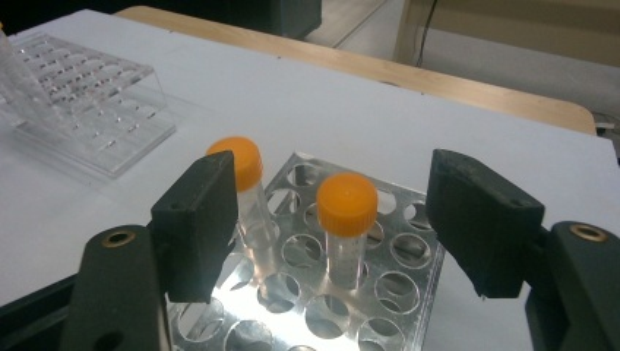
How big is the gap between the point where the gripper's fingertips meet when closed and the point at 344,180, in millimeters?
6

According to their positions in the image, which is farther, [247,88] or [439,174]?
[247,88]

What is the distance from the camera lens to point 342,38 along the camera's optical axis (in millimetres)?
2139

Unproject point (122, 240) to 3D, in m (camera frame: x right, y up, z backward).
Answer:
(-0.040, -0.014, -0.067)

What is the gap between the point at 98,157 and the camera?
27.8 cm

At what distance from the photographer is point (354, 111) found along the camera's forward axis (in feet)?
1.183

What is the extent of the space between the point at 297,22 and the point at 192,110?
5.209 feet

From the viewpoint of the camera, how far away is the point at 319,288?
14.2 cm

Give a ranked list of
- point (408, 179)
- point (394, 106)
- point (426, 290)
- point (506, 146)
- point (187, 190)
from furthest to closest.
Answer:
point (394, 106)
point (506, 146)
point (408, 179)
point (426, 290)
point (187, 190)

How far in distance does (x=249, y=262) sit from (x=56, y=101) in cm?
22.3

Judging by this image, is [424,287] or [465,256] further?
[424,287]

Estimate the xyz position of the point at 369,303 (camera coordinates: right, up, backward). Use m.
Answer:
(0.026, -0.056, -0.137)

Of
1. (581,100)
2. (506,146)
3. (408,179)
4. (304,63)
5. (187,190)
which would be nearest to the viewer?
(187,190)

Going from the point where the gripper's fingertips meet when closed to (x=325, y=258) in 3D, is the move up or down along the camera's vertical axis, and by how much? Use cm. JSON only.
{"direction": "down", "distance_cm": 3.3}

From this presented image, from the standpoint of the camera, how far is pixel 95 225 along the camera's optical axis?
0.825ft

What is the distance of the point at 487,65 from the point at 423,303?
2175mm

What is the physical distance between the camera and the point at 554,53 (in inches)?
49.57

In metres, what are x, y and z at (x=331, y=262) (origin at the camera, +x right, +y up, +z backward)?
(0.009, -0.036, -0.132)

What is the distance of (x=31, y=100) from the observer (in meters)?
0.263

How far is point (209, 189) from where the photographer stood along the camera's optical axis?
0.078 meters

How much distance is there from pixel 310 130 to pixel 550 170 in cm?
23.5

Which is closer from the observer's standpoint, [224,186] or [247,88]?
[224,186]

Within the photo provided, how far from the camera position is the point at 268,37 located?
1.794 ft

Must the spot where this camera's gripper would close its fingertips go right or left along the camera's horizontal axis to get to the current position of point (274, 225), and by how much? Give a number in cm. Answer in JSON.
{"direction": "left", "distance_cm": 2.7}

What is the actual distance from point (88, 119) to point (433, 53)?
2.138 m

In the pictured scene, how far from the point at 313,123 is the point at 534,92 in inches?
72.68

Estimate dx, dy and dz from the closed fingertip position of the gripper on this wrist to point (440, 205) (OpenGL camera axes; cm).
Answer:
(3.0, -0.2, 1.8)
